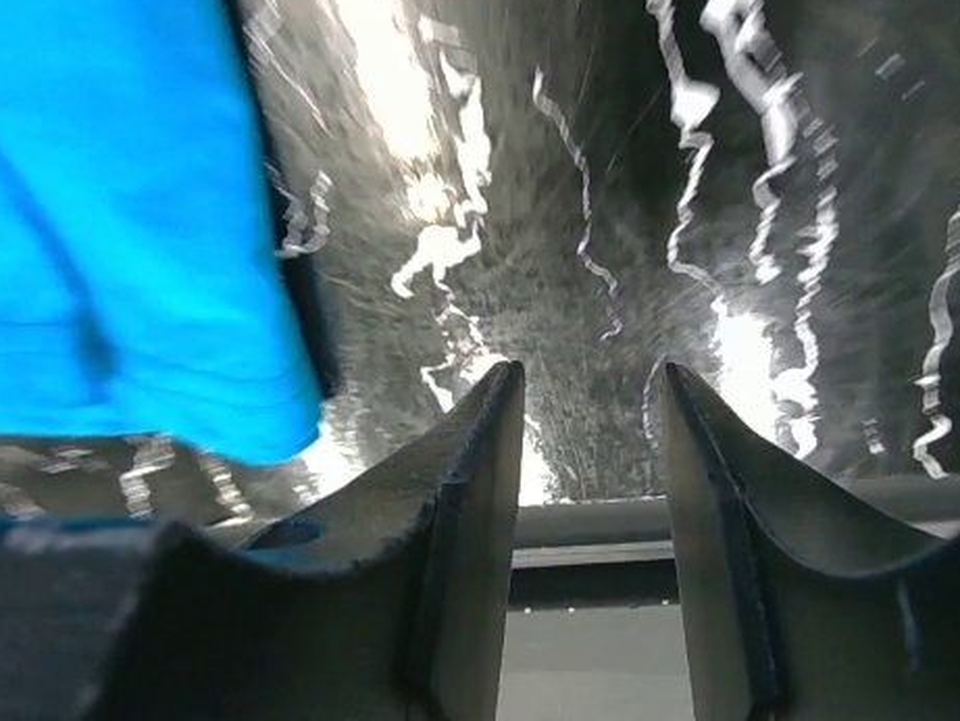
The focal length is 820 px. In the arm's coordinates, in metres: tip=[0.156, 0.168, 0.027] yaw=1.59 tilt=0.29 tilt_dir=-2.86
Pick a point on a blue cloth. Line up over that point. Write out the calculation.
Blue cloth: pixel (107, 301)
Where the gripper would land: (599, 310)
Error right in the picture ≈ -0.099 m
Error up in the picture ≈ 0.006 m
Picture right, in the arm's axes = (cos(yaw), sin(yaw)) = (cos(1.59), sin(1.59)) = (-0.019, 1.000)
Picture up, in the arm's axes = (-sin(yaw), cos(yaw)) = (-1.000, -0.019)
Move = error right × picture right + error up × picture up = -0.099 × (-0.019, 1.000) + 0.006 × (-1.000, -0.019) = (-0.004, -0.099) m
Target = tip + move = (0.156, 0.168) + (-0.004, -0.099) = (0.152, 0.069) m
Distance to move = √((-0.004)² + (-0.099)²) = 0.099 m
Already lined up (within 0.02 m)? 0.099 ≥ 0.02, so no
